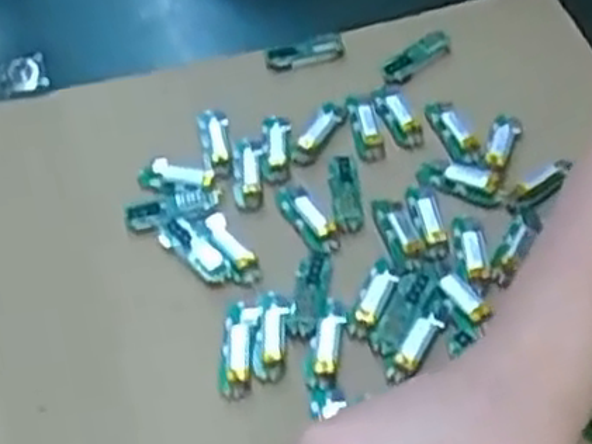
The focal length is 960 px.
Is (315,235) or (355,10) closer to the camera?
(315,235)

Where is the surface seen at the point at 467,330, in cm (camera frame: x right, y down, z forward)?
(7.3, 4.7, 41.1)

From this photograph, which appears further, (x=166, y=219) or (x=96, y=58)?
(x=96, y=58)

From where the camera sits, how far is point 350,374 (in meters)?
0.403

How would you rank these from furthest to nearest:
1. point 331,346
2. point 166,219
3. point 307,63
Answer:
point 307,63, point 166,219, point 331,346

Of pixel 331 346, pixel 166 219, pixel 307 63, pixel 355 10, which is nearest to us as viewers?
pixel 331 346

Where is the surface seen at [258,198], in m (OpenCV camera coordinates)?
(-0.018, -0.011, 0.459)

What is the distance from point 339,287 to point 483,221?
0.253 ft

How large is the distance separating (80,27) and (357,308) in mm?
251

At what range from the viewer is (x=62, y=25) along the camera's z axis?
1.825ft

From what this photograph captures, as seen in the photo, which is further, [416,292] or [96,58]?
[96,58]

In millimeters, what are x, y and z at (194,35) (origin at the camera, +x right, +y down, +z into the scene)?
(-58, -108, 558)

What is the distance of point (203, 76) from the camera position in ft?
1.694

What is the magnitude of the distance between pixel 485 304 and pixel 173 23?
0.837ft

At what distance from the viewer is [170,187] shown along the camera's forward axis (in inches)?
18.33

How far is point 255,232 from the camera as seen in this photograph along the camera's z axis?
45.0 centimetres

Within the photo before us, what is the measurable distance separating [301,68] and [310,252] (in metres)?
0.123

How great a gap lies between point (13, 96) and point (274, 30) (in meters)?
0.165

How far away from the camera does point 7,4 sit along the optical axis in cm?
56.1

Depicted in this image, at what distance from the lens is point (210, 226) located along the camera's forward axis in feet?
1.482

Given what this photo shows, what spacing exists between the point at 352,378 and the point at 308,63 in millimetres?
192

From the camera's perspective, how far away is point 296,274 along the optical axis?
43.8 cm

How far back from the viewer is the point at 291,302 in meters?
0.425
